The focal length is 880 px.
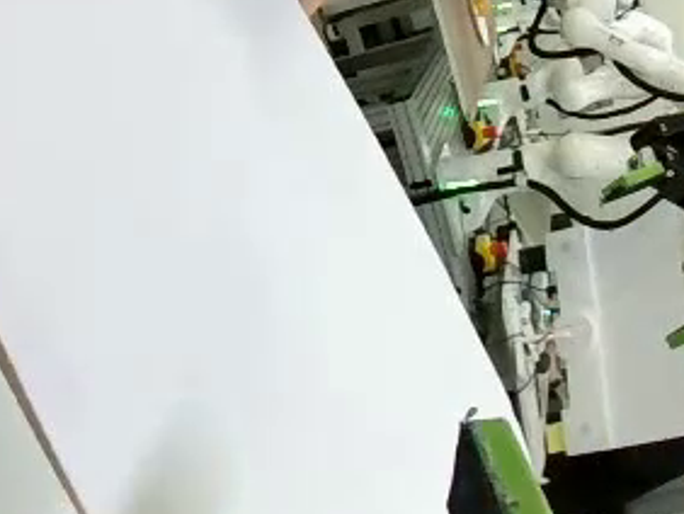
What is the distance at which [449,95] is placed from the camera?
8.190 feet

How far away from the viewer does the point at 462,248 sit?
2.223 metres

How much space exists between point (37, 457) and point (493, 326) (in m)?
2.141

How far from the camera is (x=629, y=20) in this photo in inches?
89.20

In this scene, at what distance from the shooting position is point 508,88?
2805 mm

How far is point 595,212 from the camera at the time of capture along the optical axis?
2.193 meters

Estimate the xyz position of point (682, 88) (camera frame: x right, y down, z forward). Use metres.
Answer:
(0.872, -0.399, 2.079)

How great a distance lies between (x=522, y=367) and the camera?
2.373 m

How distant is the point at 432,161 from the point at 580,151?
376mm

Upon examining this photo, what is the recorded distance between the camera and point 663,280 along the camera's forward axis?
214.7 cm

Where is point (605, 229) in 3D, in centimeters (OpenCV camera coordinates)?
(66.0, -5.9, 212.9)

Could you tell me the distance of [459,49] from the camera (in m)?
1.980

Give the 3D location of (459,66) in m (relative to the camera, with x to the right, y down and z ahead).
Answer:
(0.275, -0.424, 1.954)

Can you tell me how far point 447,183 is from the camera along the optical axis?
2119 millimetres
